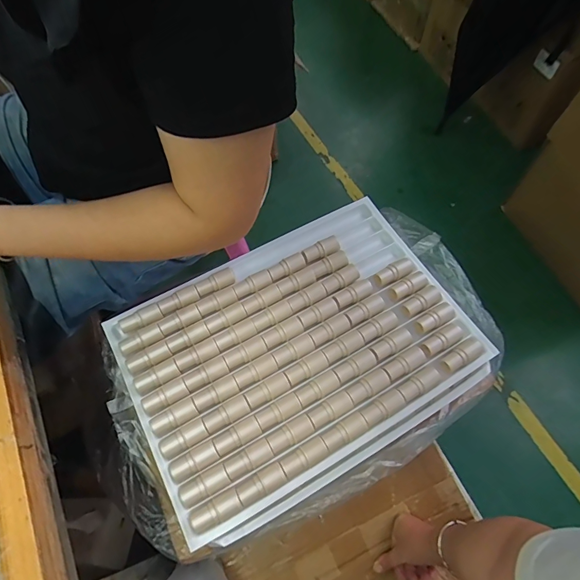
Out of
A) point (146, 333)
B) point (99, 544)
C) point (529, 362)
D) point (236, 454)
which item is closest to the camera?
point (236, 454)

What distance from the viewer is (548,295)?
4.335ft

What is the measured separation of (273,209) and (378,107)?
579 millimetres

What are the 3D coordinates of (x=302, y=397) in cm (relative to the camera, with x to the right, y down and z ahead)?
(1.6, 13.6, 49.3)

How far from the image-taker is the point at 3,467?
0.32 meters

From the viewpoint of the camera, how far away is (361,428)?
47.6 centimetres

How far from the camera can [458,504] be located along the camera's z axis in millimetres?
639

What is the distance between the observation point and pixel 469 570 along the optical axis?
40.4 centimetres

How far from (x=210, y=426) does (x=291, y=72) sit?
0.39 metres

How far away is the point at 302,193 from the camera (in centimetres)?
143.3

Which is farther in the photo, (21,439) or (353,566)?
(353,566)

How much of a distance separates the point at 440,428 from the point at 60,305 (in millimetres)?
546

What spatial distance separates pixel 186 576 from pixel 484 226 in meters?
1.25

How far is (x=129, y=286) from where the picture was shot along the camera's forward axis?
0.56 meters

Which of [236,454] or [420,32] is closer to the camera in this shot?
[236,454]

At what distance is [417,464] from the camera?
0.66 meters

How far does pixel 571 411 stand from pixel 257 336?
107.6cm

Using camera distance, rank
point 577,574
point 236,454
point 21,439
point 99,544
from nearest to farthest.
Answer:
point 577,574 → point 21,439 → point 236,454 → point 99,544

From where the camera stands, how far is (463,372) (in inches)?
20.59

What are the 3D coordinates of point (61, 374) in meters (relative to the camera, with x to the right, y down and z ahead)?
(-0.564, 0.209, 0.964)

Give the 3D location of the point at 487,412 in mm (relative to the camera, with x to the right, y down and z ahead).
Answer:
(495, 307, 984)

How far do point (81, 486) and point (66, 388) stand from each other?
0.32 metres

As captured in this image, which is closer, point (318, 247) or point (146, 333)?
point (146, 333)
